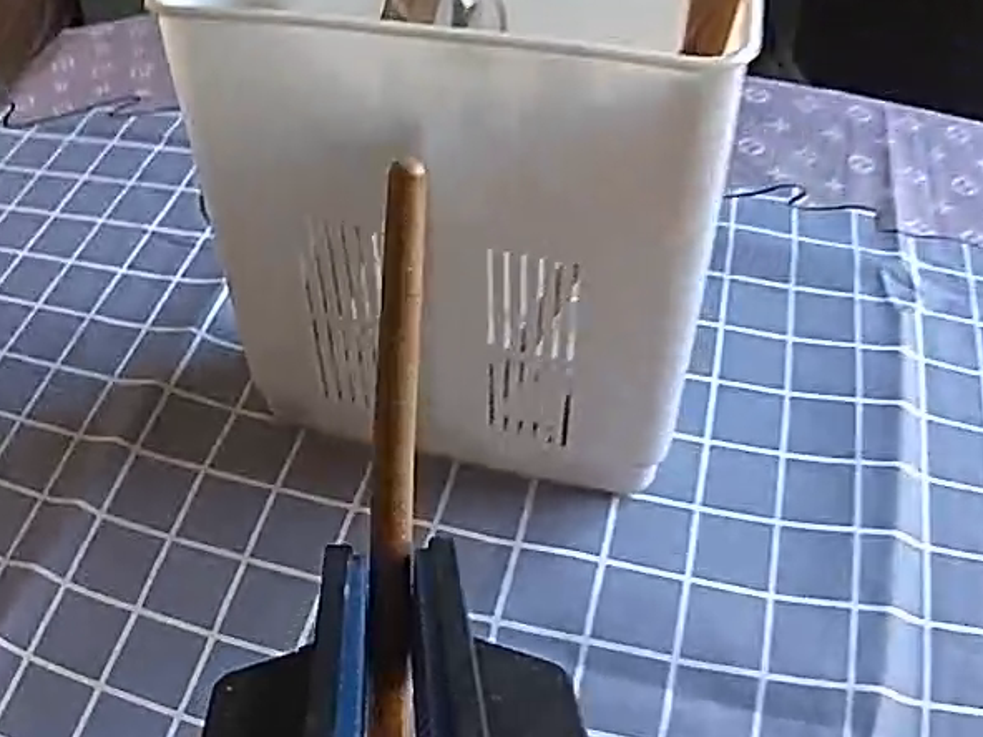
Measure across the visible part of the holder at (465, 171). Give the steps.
True size ≈ 13.6 cm
Edges: (182, 123), (713, 230)
Apparent size = sqrt((713 - 182)^2 + (230 - 123)^2) = 542 px
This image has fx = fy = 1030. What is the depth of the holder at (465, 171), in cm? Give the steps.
Depth = focal length * true size / apparent size = 1030 * 13.6 / 542 = 25.8 cm
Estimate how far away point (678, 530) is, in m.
0.30
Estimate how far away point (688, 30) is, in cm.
23.9
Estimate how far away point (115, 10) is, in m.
1.86
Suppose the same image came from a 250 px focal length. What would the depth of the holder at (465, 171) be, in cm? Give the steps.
Depth = focal length * true size / apparent size = 250 * 13.6 / 542 = 6.3 cm
